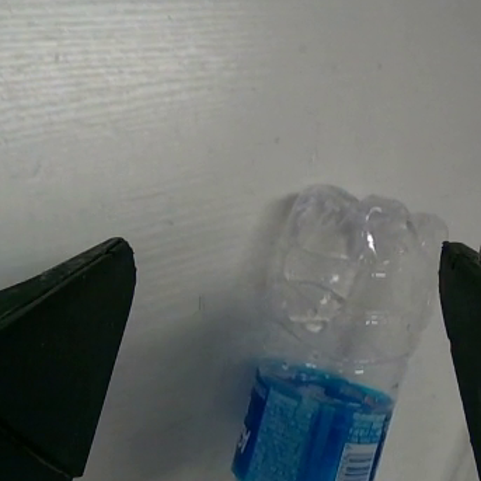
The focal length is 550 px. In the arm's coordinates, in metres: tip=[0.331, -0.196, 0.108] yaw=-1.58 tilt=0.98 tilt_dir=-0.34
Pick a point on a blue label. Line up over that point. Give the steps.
Blue label: pixel (312, 438)
Going straight down, the gripper lands at: (195, 235)
Error right in the image ≈ 0.028 m
Error up in the image ≈ -0.071 m
Image right, in the arm's axes = (cos(yaw), sin(yaw)) = (cos(-1.58), sin(-1.58)) = (-0.009, -1.000)
Image up, in the arm's axes = (-sin(yaw), cos(yaw)) = (1.000, -0.009)
Move = error right × image right + error up × image up = 0.028 × (-0.009, -1.000) + (-0.071) × (1.000, -0.009) = (-0.071, -0.027) m
Goal = tip + move = (0.331, -0.196) + (-0.071, -0.027) = (0.260, -0.223) m
Length of the move = √((-0.071)² + (-0.027)²) = 0.076 m
Lined up before moving (within 0.02 m)? 0.076 ≥ 0.02, so no
